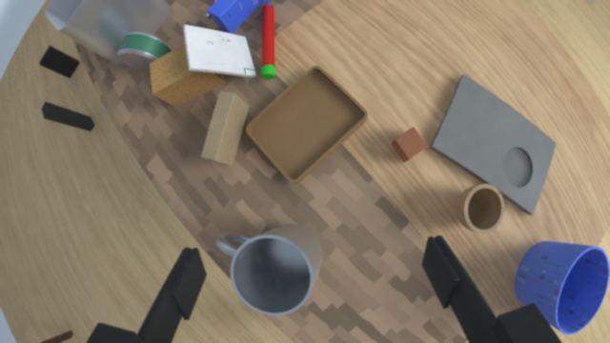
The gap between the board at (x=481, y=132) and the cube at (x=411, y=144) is 0.4 inches.
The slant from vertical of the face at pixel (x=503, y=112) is 90 degrees.
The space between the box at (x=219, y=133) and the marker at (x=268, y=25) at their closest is 1.6 inches.
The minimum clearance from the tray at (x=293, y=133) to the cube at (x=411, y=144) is 1.6 inches.
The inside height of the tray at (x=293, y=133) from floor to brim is 0.4 inches.
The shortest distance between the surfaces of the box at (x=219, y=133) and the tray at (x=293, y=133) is 0.4 inches.
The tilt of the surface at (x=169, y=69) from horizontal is 0 degrees.
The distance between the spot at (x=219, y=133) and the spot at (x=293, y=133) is 3.5 inches.
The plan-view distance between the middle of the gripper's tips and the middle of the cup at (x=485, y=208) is 6.7 inches.
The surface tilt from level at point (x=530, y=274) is 87 degrees.
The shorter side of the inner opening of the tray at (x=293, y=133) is 3.5 inches.
